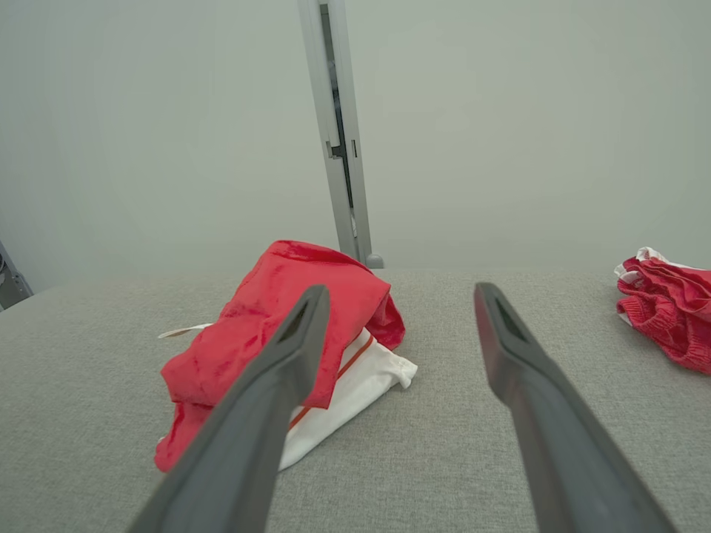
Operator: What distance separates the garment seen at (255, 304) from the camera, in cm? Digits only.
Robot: 28.7
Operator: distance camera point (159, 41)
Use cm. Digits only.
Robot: 74.0
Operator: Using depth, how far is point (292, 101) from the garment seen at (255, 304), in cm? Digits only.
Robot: 58.5
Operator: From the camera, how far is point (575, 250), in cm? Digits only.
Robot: 76.7
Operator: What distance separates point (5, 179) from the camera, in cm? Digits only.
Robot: 95.8
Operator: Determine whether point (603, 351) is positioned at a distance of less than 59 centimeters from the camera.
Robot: yes
